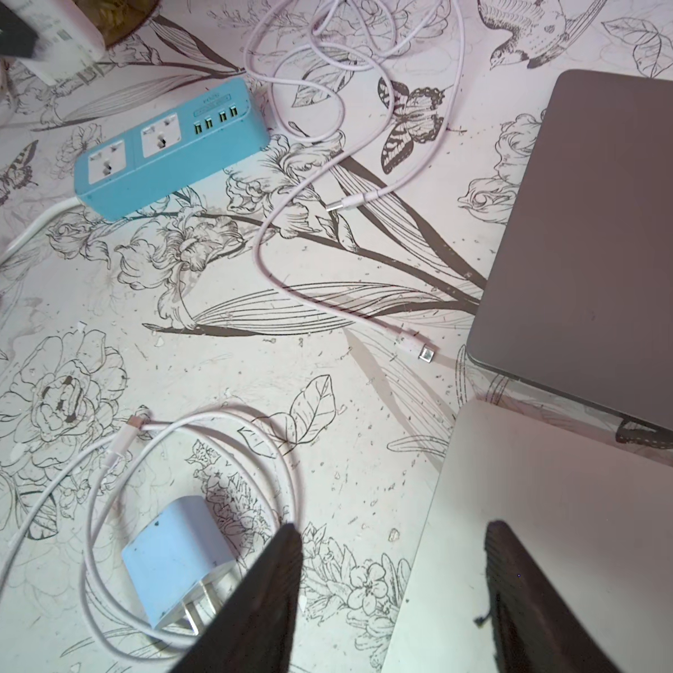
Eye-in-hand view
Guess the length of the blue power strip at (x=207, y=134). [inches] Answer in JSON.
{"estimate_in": 6.1}

